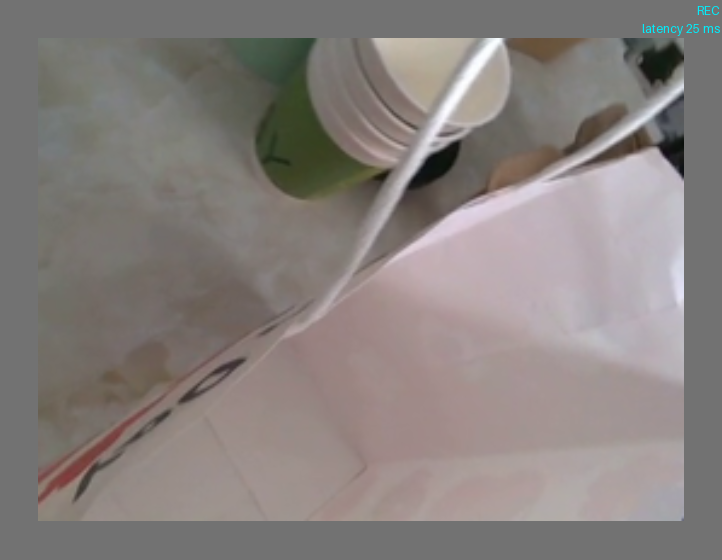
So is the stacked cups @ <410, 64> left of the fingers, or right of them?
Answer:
right
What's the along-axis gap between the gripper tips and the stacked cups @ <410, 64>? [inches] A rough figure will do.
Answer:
11
